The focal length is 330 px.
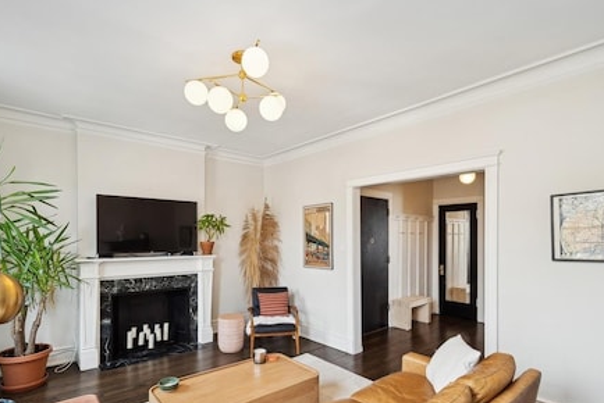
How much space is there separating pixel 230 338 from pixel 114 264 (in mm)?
1674

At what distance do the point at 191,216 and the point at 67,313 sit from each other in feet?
6.07

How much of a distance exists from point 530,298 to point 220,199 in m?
4.19

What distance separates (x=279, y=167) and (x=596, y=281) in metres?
4.20

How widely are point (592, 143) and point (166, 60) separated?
129 inches

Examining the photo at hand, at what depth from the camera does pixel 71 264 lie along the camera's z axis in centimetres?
373

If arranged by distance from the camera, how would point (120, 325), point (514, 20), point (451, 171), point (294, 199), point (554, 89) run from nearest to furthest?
point (514, 20) → point (554, 89) → point (451, 171) → point (120, 325) → point (294, 199)

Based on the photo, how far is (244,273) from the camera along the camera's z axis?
17.4 ft

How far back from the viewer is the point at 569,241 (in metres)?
2.51

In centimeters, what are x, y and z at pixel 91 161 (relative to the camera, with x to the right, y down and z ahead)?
(-254, -44, 409)

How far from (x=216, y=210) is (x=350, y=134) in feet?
7.70

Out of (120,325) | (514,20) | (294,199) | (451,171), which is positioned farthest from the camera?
(294,199)

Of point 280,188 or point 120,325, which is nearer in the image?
point 120,325

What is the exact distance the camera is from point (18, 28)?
2371 mm

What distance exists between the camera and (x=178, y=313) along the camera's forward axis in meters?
4.49

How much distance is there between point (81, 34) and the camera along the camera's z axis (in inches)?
94.6

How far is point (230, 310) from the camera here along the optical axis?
201 inches

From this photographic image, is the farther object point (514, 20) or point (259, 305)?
point (259, 305)

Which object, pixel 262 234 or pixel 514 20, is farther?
pixel 262 234

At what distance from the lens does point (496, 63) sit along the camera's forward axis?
8.99ft

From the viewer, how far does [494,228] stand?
294 centimetres

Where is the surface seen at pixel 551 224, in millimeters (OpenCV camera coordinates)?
(1990, 201, 2615)

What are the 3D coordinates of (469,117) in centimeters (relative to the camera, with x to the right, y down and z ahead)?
(159, -77, 324)
